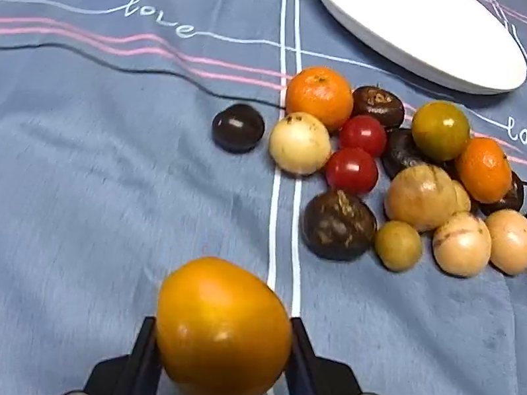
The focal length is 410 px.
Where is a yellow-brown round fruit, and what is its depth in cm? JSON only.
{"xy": [222, 330], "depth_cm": 9.5}
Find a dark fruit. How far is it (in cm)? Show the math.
Location: (336, 220)
Edges: (322, 193), (354, 258)
Apparent size = sqrt((354 - 322)**2 + (258 - 193)**2) = 72 px
Actual size ~ 4.0 cm
Depth = focal length * actual size / apparent size = 410 * 4.0 / 72 = 22.8 cm
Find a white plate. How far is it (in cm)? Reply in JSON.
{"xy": [403, 8], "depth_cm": 37.7}
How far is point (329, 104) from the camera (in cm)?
24.4
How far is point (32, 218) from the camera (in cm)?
20.7
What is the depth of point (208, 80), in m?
0.281
